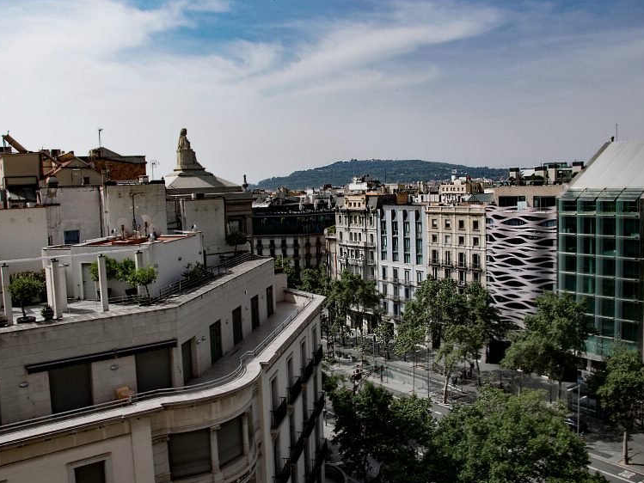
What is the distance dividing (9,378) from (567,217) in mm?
62372

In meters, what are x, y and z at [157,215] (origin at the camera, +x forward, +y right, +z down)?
(32.63, -9.09, -1.45)

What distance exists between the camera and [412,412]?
122ft

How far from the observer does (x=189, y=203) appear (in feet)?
115

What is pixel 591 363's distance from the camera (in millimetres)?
64969

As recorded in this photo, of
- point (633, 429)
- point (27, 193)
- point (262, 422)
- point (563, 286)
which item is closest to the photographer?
point (262, 422)

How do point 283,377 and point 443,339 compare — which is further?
point 443,339

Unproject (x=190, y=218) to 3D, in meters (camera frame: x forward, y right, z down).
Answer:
(35.28, -7.88, -1.36)

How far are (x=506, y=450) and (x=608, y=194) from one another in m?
43.1

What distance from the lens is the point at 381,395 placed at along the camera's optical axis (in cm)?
3819

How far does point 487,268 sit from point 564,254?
439 inches

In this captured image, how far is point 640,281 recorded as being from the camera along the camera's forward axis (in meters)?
59.8

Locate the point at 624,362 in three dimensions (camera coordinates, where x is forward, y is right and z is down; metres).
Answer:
(48.52, 24.98, 9.97)

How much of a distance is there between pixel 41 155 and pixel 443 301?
49.3m

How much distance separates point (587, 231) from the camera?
214 feet

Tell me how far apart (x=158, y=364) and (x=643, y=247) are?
54.5m

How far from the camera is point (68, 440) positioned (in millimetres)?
17733

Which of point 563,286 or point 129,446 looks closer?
point 129,446

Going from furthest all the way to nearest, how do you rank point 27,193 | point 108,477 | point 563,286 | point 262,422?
1. point 563,286
2. point 27,193
3. point 262,422
4. point 108,477

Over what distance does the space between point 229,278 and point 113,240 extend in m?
5.61

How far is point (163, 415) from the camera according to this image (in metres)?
19.6

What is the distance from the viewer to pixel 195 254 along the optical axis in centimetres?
2916
